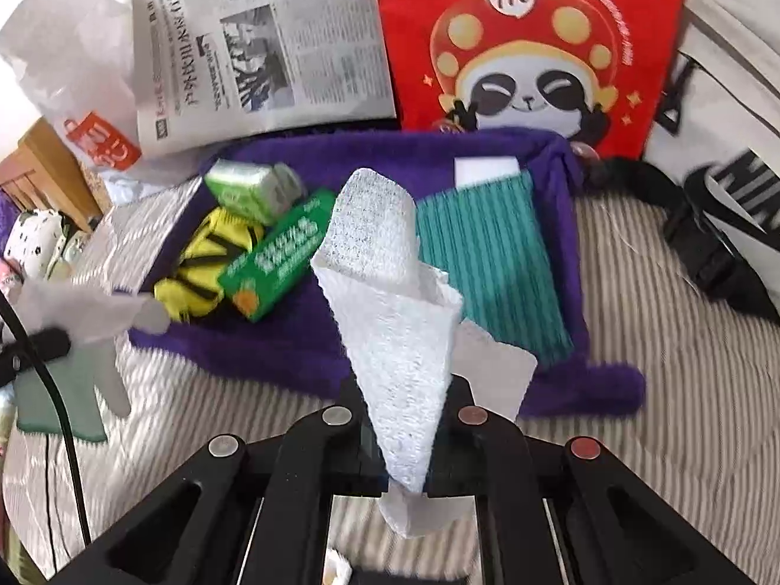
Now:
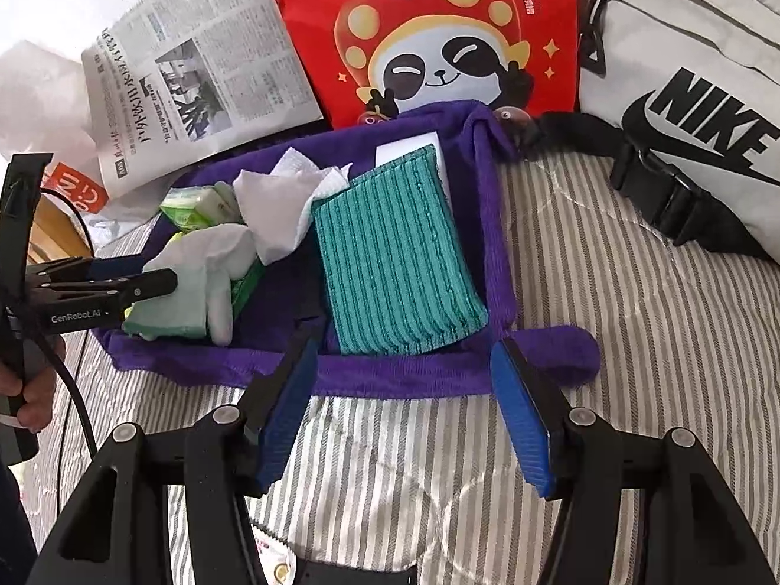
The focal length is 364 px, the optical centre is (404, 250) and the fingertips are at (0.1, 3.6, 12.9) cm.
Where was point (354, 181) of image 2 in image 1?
[444, 194]
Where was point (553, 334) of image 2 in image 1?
[616, 370]
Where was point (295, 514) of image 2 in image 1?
[349, 522]
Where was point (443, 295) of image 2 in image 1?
[532, 323]
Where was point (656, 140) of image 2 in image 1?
[712, 206]
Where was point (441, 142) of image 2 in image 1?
[516, 166]
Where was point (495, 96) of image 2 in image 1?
[573, 132]
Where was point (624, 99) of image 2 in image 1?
[690, 162]
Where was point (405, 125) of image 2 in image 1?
[486, 143]
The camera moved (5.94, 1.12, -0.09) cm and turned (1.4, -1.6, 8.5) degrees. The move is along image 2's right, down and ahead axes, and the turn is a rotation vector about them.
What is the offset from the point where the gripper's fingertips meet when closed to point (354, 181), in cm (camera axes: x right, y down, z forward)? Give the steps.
Match in image 1: (444, 194)
Lens distortion: small
Corrected for the turn = (444, 194) rotated by (-1.4, 1.6, -8.5) degrees = (446, 197)
Parallax in x = 446 - 354 = 92 px
Pixels from centre = 446 - 404 = 42 px
Depth = (focal length * move right - pixels from centre * move ahead) / parallax = (364 * 5.94 - 42 * (-0.09)) / 92 = (2162.16 - (-3.78)) / 92 = 2165.94 / 92 = 23.5 cm
Right of the camera = (x - centre x) * depth / focal length = (354 - 404) * 23.5 / 364 = -3.2 cm
Down from the camera = (y - centre y) * depth / focal length = (181 - 250) * 23.5 / 364 = -4.5 cm
From the fingertips = (right, down, depth) - fingertips = (-3.2, -4.5, 23.5) - (0.1, 3.6, 12.9) = (-3.3, -8.1, 10.6) cm
Between the fingers? no
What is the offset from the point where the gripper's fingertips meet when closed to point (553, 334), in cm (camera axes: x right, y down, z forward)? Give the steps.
Match in image 1: (616, 370)
Lens distortion: too large to triangulate
Estimated depth: about 16.3 cm
Right of the camera: about 7.2 cm
Down from the camera: about 4.1 cm
From the fingertips = (right, down, depth) - fingertips = (7.2, 4.1, 16.3) - (0.1, 3.6, 12.9) = (7.1, 0.5, 3.4) cm
Between the fingers? no
